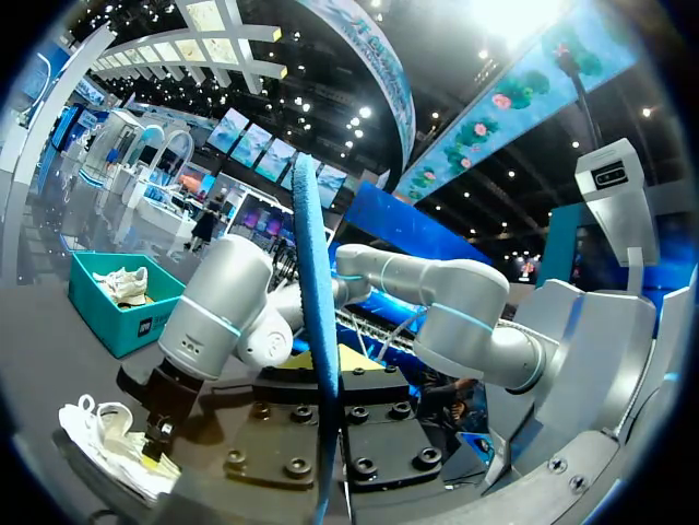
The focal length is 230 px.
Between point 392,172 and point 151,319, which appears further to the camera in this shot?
point 392,172

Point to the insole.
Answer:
(315, 329)

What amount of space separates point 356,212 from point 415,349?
201.3cm

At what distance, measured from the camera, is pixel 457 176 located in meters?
4.327

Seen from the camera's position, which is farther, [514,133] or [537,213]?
[537,213]

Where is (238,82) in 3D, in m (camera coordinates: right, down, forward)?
(-2.488, -4.320, 3.911)

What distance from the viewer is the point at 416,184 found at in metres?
5.383

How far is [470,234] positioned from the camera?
6005 millimetres

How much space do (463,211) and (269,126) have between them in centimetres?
602.2

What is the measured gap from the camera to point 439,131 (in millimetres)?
3798

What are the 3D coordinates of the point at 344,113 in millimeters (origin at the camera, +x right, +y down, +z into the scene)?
(60, -3235, 4303)

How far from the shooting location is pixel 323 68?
3.214 m

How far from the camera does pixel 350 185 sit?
6.163m

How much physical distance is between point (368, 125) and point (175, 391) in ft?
17.287

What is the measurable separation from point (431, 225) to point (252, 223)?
490.8 centimetres

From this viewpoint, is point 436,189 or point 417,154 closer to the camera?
point 417,154

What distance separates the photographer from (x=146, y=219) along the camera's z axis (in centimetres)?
350.3

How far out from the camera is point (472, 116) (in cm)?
280.6
